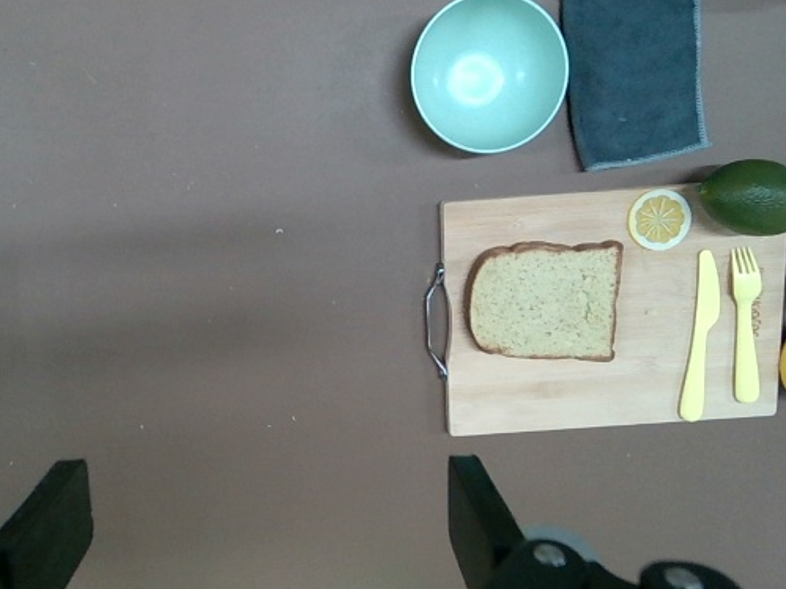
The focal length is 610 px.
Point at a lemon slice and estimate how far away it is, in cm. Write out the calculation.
Location: (659, 214)
Edge pixels: (629, 219), (690, 219)
Size in the image = 690 - 629 = 61 px
Actual size: about 5.8 cm
Depth = focal length * actual size / size in the image = 610 * 5.8 / 61 = 58.0 cm
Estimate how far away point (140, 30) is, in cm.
55.6
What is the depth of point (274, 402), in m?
0.616
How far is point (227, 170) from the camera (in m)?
0.577
